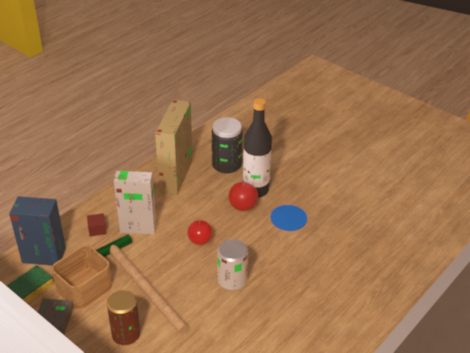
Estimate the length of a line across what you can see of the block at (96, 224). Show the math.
Real span ≈ 5.5 cm
Edge pixels: (95, 214), (97, 234)
Apparent span = √((97 − 95)² + (234 − 214)²) = 20 px
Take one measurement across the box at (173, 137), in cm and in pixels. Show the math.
Real span ≈ 26.4 cm
Edge pixels: (172, 101), (175, 195)
Apparent span = √((175 − 172)² + (195 − 101)²) = 94 px
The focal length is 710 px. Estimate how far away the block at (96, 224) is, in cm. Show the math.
Depth = focal length × real span ÷ apparent span = 710 × 5.5 ÷ 20 = 195.2 cm
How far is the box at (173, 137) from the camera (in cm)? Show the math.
Depth = focal length × real span ÷ apparent span = 710 × 26.4 ÷ 94 = 199.4 cm
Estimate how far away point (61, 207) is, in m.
2.927
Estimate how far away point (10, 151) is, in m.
3.212
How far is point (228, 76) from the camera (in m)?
3.721
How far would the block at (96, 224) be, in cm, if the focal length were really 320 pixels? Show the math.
Depth = focal length × real span ÷ apparent span = 320 × 5.5 ÷ 20 = 88.0 cm
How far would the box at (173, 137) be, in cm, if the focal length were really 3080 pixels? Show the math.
Depth = focal length × real span ÷ apparent span = 3080 × 26.4 ÷ 94 = 865.0 cm
